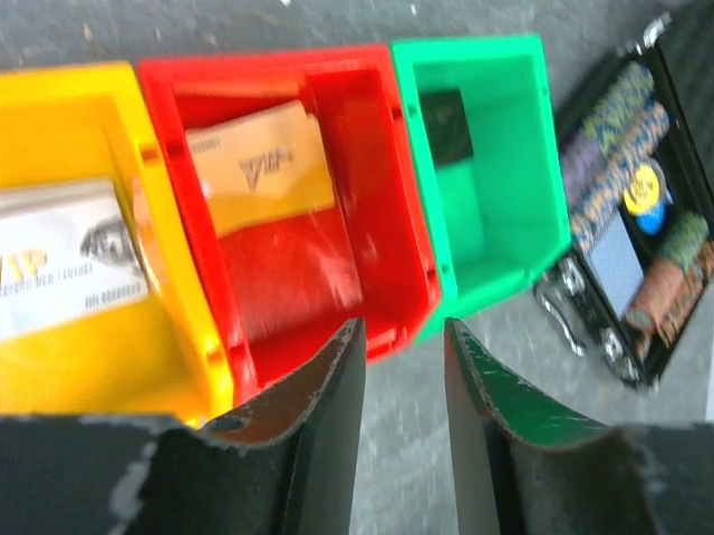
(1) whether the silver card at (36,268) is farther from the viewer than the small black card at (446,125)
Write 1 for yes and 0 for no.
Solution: 0
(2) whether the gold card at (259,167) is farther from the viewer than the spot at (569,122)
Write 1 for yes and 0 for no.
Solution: 0
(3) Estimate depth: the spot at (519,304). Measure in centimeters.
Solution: 41.8 cm.
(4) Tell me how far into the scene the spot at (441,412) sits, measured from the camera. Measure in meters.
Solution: 0.384 m.
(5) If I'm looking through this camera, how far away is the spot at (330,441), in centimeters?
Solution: 7.6 cm.
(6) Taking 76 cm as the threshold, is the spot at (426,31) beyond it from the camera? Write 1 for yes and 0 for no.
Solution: 0
